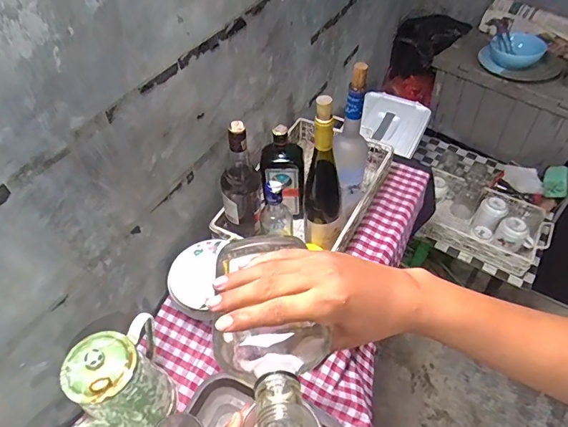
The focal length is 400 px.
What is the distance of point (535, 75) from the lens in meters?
1.549

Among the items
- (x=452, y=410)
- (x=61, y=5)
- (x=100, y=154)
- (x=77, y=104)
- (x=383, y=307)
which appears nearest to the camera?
(x=383, y=307)

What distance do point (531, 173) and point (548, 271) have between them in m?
0.475

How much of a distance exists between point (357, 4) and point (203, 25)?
28.45 inches

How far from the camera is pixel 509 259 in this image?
1.238m

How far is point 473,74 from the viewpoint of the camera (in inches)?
58.59

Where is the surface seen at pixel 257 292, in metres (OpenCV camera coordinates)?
(-0.019, 0.059, 0.301)

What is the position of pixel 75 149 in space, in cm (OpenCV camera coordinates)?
(-26.1, -8.0, 50.6)

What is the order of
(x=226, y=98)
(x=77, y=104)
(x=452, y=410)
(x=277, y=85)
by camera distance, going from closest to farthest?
(x=77, y=104) → (x=226, y=98) → (x=277, y=85) → (x=452, y=410)

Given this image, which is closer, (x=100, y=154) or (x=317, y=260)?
(x=317, y=260)

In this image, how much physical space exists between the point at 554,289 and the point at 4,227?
1.902m

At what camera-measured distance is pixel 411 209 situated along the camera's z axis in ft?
3.097

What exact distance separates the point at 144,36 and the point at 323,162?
13.58 inches

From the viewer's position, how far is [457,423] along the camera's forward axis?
1373 mm

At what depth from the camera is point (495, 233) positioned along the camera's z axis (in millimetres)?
1260

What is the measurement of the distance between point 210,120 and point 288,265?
0.483m

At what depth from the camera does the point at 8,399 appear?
555mm

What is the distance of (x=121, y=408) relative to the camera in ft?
1.835

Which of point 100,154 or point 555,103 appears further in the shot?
point 555,103

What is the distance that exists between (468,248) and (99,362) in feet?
3.692

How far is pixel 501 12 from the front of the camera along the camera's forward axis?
1.567m

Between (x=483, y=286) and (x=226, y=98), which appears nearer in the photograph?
(x=226, y=98)

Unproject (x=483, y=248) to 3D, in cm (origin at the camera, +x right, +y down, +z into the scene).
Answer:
(62.2, 11.0, 125.8)
